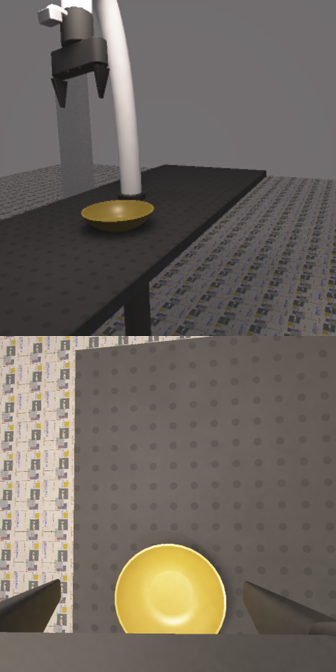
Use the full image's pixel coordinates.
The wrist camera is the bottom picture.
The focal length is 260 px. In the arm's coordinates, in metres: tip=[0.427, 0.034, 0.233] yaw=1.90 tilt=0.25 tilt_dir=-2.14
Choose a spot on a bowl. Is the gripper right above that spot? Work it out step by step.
Bowl: at (170, 593)
Where the gripper would land: (179, 541)
Error right in the picture ≈ -0.015 m
Error up in the picture ≈ -0.088 m
Picture right, in the arm's axes = (cos(yaw), sin(yaw)) = (cos(1.90), sin(1.90)) = (-0.323, 0.946)
Picture up, in the arm's axes = (-sin(yaw), cos(yaw)) = (-0.946, -0.323)
Move = error right × picture right + error up × picture up = -0.015 × (-0.323, 0.946) + (-0.088) × (-0.946, -0.323) = (0.088, 0.014) m
New position = tip + move = (0.427, 0.034) + (0.088, 0.014) = (0.515, 0.048) m
Length of the move = √(0.088² + 0.014²) = 0.089 m
Lined up (within 0.02 m)? 0.089 ≥ 0.02, so no
